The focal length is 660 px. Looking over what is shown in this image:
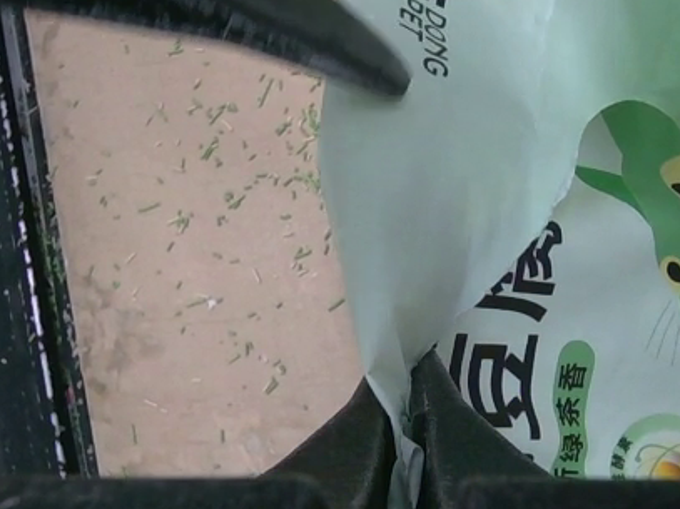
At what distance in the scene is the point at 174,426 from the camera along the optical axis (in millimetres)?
378

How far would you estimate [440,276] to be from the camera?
13.8 centimetres

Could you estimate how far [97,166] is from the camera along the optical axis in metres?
0.434

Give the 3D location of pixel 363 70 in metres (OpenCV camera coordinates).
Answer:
(0.005, -0.036, 0.132)

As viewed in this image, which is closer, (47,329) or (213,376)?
(213,376)

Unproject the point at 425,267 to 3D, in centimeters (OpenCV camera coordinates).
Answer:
(1.8, 0.3, 13.5)

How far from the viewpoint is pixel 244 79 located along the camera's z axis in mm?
401

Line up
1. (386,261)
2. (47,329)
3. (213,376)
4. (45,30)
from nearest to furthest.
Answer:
(386,261) < (213,376) < (47,329) < (45,30)

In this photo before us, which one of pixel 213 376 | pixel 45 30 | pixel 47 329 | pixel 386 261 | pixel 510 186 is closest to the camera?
pixel 386 261

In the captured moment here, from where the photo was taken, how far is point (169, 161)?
0.412 meters

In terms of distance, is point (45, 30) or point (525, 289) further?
point (45, 30)

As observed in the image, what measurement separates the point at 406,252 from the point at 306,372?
0.229m

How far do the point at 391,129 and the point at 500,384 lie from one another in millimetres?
70

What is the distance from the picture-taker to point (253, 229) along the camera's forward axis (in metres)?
0.380

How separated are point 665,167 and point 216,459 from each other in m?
0.282

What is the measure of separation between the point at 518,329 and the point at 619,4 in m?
0.088

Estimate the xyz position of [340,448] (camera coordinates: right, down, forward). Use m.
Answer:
(0.000, 0.026, 0.088)

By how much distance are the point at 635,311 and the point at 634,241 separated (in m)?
0.020

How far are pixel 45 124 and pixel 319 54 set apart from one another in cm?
38.7

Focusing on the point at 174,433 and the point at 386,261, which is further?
the point at 174,433

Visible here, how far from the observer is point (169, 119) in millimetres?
418

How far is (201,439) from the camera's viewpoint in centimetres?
37.0

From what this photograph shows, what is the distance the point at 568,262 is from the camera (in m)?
0.168
